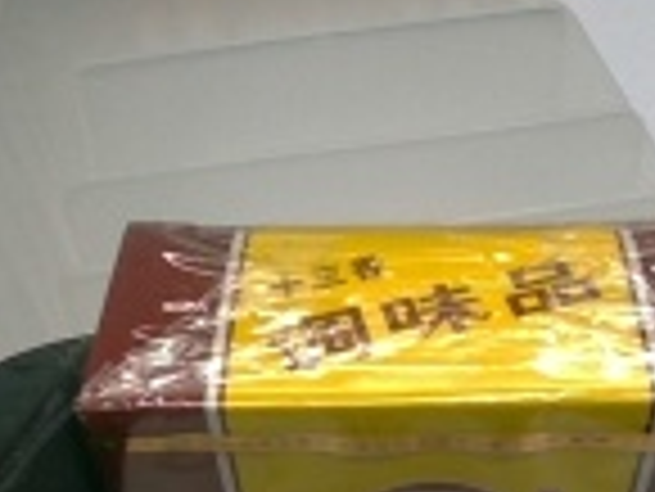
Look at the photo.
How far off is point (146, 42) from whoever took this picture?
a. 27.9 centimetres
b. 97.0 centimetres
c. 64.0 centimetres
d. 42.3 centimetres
a

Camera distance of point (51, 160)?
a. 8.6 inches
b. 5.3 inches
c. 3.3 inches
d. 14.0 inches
a

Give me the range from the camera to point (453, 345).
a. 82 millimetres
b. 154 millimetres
a

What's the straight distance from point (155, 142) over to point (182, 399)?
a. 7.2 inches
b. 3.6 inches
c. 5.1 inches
a

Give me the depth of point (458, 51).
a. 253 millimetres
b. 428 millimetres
a

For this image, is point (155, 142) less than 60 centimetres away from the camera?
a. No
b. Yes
b

